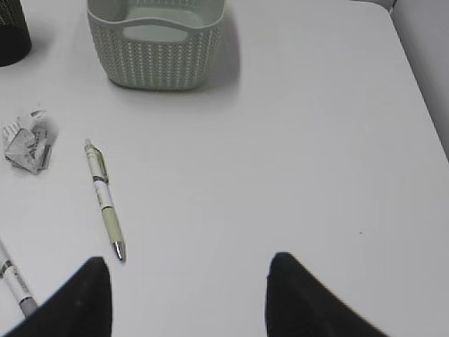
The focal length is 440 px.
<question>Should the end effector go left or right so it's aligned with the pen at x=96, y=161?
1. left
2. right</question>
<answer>1</answer>
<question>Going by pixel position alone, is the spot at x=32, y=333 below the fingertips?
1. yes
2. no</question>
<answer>1</answer>
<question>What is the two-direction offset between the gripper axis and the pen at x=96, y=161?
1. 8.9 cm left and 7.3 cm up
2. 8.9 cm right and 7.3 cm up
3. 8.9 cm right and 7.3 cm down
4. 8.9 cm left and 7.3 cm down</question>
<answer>4</answer>
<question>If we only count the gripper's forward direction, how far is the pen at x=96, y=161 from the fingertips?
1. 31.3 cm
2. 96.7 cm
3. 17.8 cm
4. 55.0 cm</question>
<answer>1</answer>
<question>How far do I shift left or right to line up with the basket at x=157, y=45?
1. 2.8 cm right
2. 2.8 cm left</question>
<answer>2</answer>
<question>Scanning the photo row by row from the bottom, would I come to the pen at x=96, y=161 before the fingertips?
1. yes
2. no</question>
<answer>2</answer>
